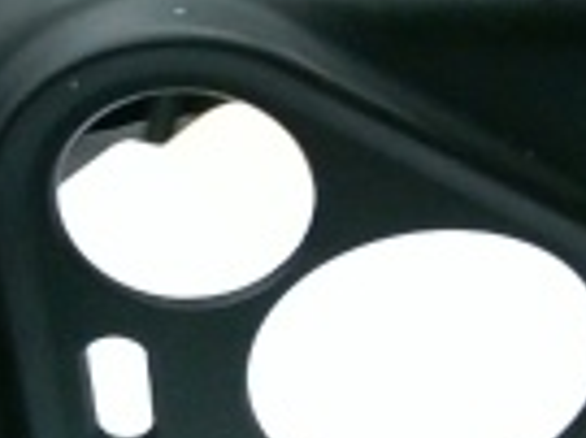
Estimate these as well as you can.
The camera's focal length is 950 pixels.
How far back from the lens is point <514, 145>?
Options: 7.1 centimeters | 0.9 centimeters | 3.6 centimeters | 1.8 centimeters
7.1 centimeters
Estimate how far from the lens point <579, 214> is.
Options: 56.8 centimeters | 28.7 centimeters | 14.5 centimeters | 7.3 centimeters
7.3 centimeters
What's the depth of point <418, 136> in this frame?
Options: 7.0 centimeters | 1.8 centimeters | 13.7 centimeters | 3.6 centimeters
7.0 centimeters
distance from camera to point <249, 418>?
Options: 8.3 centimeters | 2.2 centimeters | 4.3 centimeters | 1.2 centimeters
8.3 centimeters
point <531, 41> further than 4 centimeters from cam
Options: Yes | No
Yes
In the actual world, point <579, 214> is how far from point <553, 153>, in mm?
5 millimeters
